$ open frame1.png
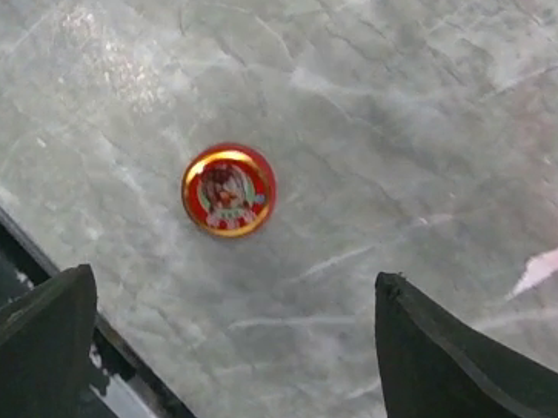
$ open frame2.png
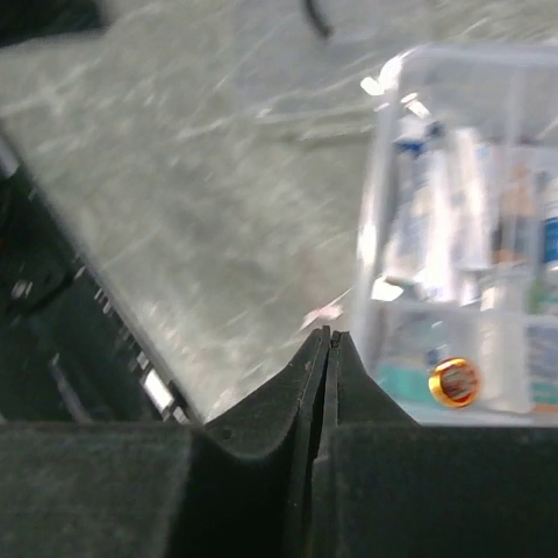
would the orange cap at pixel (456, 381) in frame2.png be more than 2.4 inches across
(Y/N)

N.

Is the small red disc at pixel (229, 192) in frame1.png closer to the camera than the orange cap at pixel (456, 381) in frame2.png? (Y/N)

Y.

